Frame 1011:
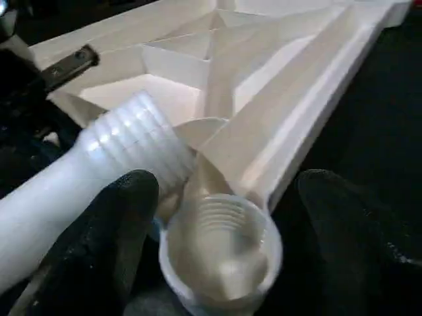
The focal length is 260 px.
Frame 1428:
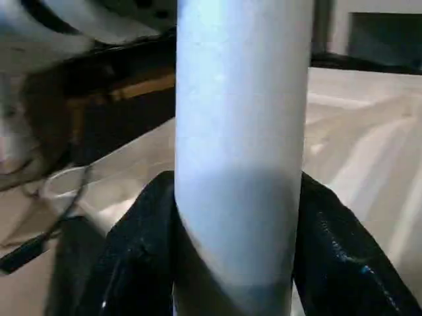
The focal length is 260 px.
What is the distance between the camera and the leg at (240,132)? 67 millimeters
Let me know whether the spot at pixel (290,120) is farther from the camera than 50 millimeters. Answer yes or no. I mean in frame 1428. Yes
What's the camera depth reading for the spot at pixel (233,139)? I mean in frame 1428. 67 millimeters
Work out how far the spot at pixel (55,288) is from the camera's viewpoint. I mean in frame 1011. 53 millimeters
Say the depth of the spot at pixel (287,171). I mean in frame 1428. 71 millimeters
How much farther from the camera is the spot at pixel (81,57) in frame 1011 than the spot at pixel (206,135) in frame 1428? 84 millimeters
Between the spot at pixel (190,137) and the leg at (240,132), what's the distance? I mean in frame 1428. 14 millimeters
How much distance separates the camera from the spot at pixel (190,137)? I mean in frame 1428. 72 millimeters
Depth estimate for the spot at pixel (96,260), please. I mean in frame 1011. 60 millimeters
